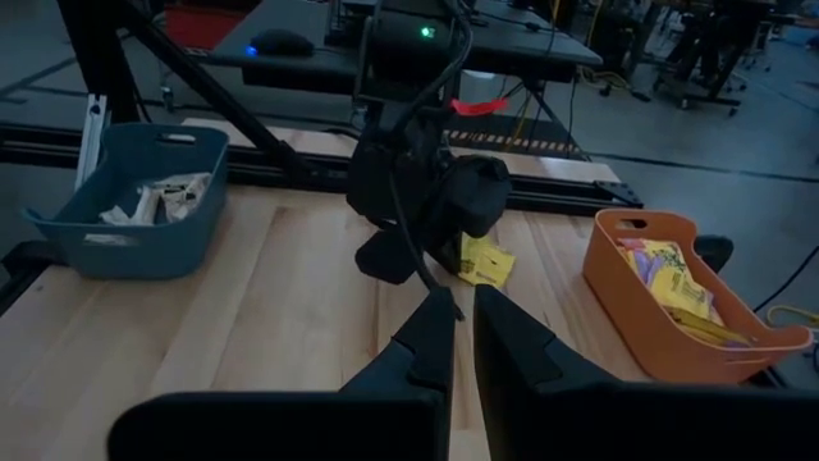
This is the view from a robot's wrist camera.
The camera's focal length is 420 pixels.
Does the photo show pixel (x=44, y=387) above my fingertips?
no
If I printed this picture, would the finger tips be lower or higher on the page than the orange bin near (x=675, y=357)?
higher
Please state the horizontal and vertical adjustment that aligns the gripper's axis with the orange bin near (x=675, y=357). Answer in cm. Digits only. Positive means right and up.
[23.0, -18.5]
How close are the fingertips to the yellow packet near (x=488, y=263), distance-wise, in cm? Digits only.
40.6
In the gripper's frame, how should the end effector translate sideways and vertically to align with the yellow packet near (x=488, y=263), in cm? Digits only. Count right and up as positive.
[8.0, -15.7]
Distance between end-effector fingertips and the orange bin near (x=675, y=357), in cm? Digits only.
36.7
